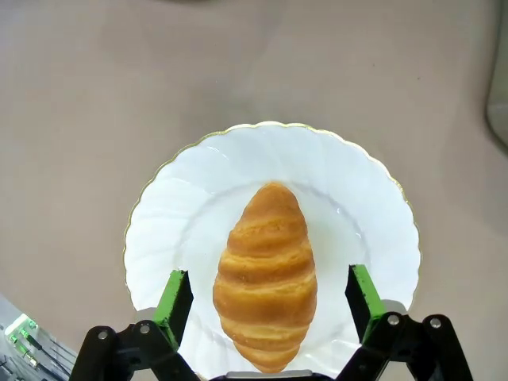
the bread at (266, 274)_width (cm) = 6.5
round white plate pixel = (191, 206)
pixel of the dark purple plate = not in frame
